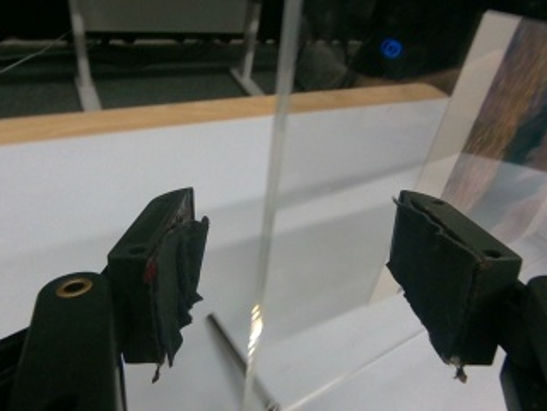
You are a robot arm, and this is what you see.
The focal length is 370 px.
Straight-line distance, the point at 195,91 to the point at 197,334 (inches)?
66.4 inches
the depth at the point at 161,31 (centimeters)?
165.4 centimeters
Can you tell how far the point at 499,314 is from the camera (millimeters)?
74 millimeters
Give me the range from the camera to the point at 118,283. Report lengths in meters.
0.069 meters
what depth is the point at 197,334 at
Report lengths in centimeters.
22.0 centimeters
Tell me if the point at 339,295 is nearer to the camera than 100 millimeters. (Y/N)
N
